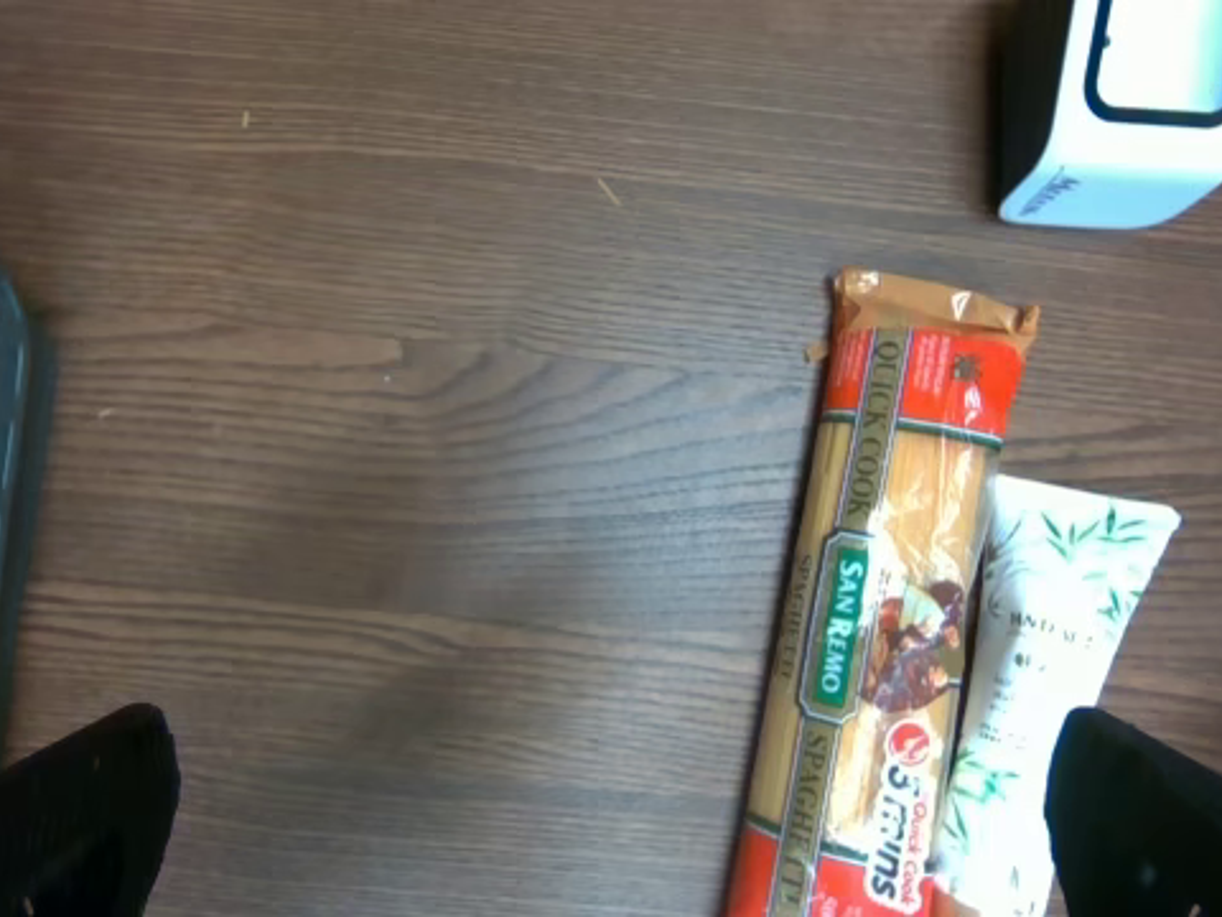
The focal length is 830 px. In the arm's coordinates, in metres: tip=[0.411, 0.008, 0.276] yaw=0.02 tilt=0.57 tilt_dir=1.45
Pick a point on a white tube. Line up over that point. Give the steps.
White tube: pixel (1075, 543)
Going straight down, the gripper lands at: (543, 600)
Error right in the image ≈ 0.232 m
Error up in the image ≈ 0.026 m
Image right, in the arm's axes = (cos(yaw), sin(yaw)) = (cos(0.02), sin(0.02)) = (1.000, 0.020)
Image up, in the arm's axes = (-sin(yaw), cos(yaw)) = (-0.020, 1.000)
Move = error right × image right + error up × image up = 0.232 × (1.000, 0.020) + 0.026 × (-0.020, 1.000) = (0.231, 0.031) m
New position = tip + move = (0.411, 0.008) + (0.231, 0.031) = (0.642, 0.039) m
Length of the move = √(0.231² + 0.031²) = 0.233 m
Lined up before the move (within 0.02 m)? 0.233 ≥ 0.02, so no
